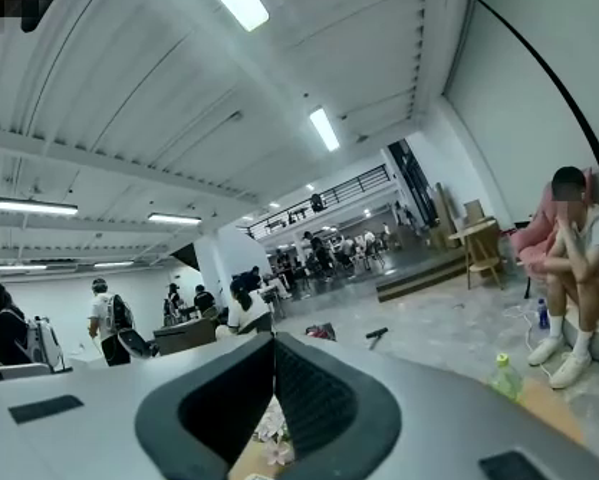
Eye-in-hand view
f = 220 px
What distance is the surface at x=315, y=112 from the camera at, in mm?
Approximately 2169 mm.
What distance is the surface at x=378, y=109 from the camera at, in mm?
Approximately 3068 mm.
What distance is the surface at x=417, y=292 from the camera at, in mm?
Approximately 3202 mm.
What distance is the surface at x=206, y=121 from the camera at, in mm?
Approximately 2070 mm.
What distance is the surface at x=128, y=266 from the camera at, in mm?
Approximately 4701 mm.
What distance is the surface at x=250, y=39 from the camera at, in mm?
Approximately 1351 mm.
